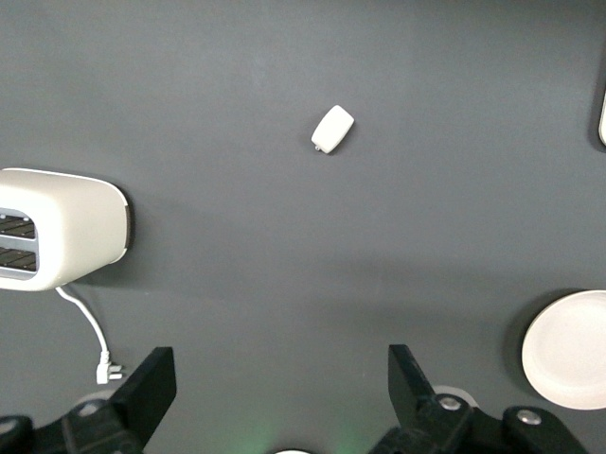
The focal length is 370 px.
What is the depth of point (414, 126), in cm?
52.5
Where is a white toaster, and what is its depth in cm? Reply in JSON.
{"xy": [61, 228], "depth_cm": 44.4}
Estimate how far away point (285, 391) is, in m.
0.631
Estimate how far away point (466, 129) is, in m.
0.519
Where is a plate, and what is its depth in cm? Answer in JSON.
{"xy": [570, 348], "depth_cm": 56.6}
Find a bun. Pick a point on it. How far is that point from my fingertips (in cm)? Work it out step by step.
Where the fingertips would meet: pixel (282, 369), depth ≈ 16.4 cm
Bun: pixel (332, 129), depth ≈ 50.7 cm
Forward = object depth − fingertip depth = 50.7 − 16.4 = 34.3 cm
Right of the fingertips ≈ 4.7 cm
Down from the fingertips ≈ -20.3 cm
Straight-line distance = √(forward² + right² + down²) = √(34.3² + 4.7² + (-20.3)²) = 40.1 cm
